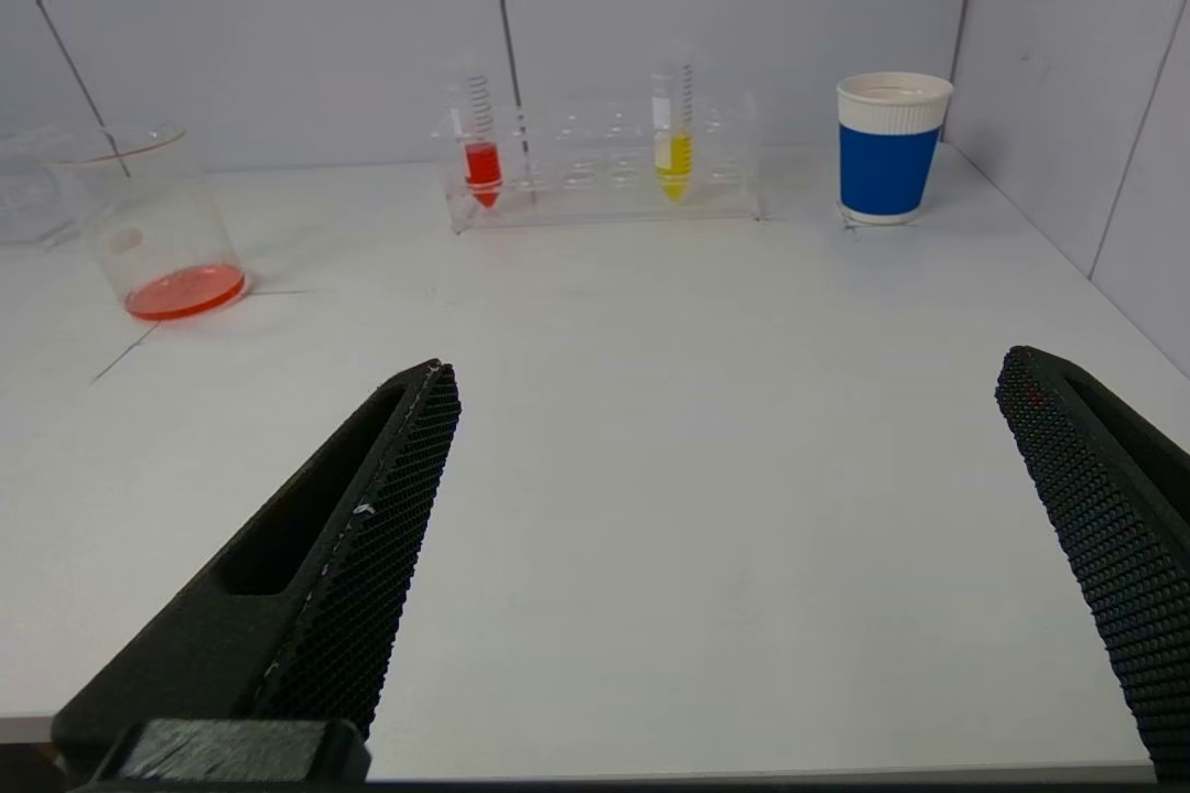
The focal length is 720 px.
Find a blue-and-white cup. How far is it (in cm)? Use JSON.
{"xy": [915, 113], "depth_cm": 47.0}
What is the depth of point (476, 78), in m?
0.498
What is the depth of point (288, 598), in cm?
7.6
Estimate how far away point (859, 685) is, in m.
0.236
